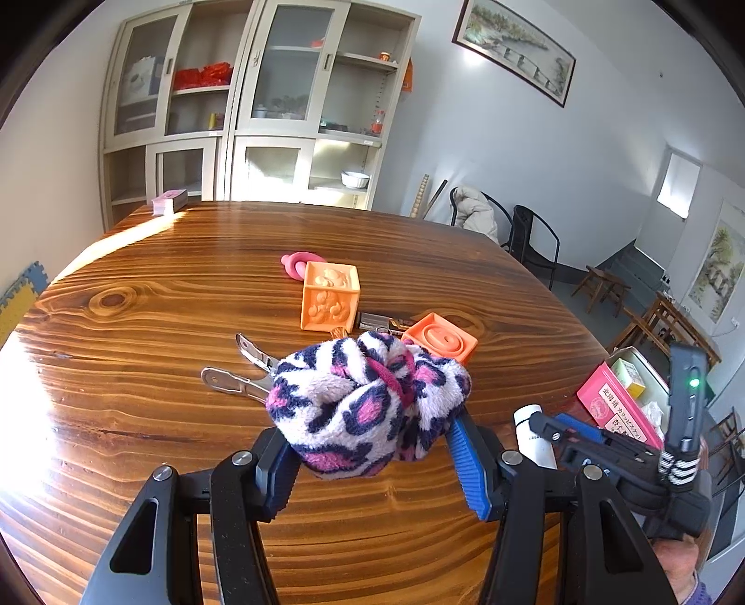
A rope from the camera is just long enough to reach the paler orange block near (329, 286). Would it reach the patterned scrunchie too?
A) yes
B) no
A)
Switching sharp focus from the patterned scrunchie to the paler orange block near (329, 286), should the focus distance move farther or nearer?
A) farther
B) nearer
A)
